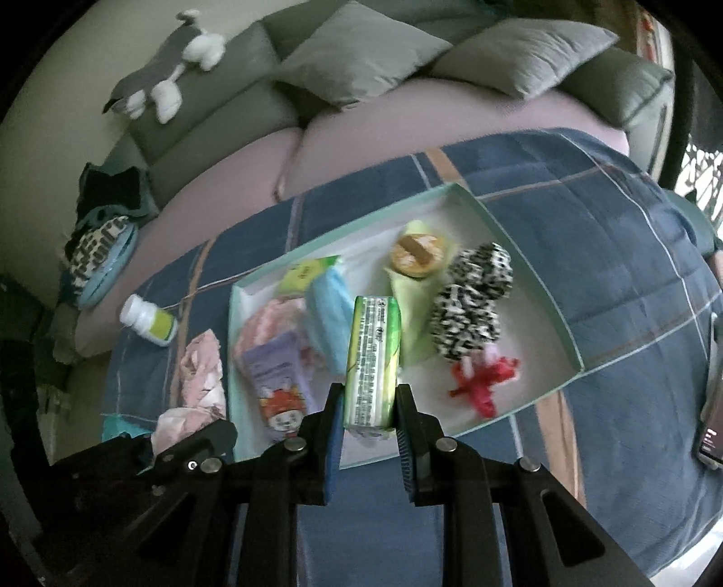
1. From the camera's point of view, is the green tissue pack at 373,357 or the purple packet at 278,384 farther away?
purple packet
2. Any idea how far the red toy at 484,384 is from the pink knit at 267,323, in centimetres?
19.9
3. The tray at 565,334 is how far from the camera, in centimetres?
16.4
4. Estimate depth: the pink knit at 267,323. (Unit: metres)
0.258
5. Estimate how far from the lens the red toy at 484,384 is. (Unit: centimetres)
16.9
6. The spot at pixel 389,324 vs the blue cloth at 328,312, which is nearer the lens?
spot at pixel 389,324
